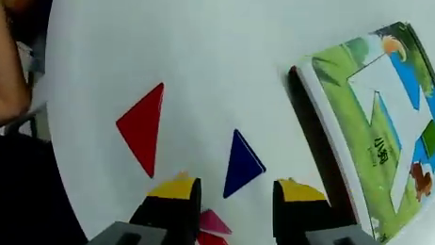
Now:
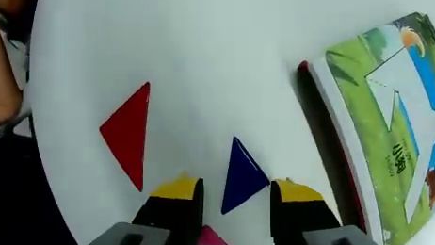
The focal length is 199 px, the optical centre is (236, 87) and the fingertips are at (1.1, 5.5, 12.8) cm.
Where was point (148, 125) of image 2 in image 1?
[161, 121]
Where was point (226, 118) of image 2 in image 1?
[227, 115]
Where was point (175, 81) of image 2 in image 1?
[184, 82]
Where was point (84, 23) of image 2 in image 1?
[100, 28]
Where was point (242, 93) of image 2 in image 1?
[241, 94]
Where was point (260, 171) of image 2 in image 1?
[257, 159]
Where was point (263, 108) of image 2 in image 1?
[258, 106]
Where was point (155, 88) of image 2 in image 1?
[169, 87]
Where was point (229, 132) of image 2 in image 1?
[230, 127]
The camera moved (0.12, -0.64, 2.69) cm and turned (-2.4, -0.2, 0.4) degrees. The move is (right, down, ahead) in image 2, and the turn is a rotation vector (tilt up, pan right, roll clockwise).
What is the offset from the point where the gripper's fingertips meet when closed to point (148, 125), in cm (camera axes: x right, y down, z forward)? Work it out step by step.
Same point in image 1: (161, 121)
Lens distortion: too large to triangulate
Estimated depth ~ 13.4 cm
Right of the camera ~ -6.4 cm
Down from the camera ~ 2.8 cm
From the fingertips = (right, down, depth) - fingertips = (-6.4, 2.8, 13.4) - (1.1, 5.5, 12.8) = (-7.5, -2.7, 0.6) cm
Between the fingers? no
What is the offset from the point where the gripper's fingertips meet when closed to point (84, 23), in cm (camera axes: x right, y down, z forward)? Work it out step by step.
Same point in image 1: (100, 28)
Lens distortion: too large to triangulate
Estimated depth ~ 15.1 cm
Right of the camera ~ -15.4 cm
Down from the camera ~ -6.6 cm
From the fingertips = (right, down, depth) - fingertips = (-15.4, -6.6, 15.1) - (1.1, 5.5, 12.8) = (-16.5, -12.1, 2.3) cm
Between the fingers? no
